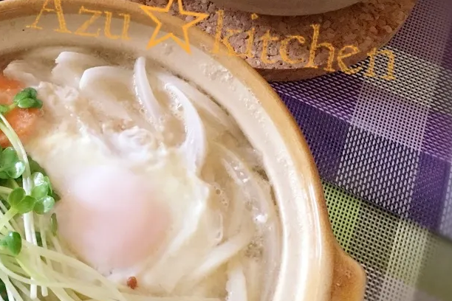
In this image, the depth of the white sprout stem located at (24, 181) is roughly 336 millimetres.
In this image, the depth of the round cork coaster located at (238, 26) is roughly 427 millimetres.
